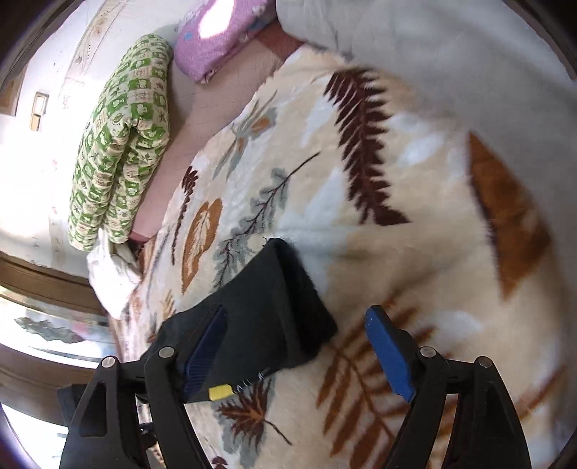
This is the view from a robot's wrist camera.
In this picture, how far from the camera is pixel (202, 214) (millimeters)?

The depth is 349 mm.

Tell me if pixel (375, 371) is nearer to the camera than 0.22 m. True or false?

True.

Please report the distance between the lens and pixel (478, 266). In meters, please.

0.093 m.

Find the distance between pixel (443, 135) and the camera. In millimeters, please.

119 mm or so.

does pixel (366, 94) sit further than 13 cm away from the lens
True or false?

True.

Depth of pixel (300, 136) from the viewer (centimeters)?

I'd estimate 22.0 cm.

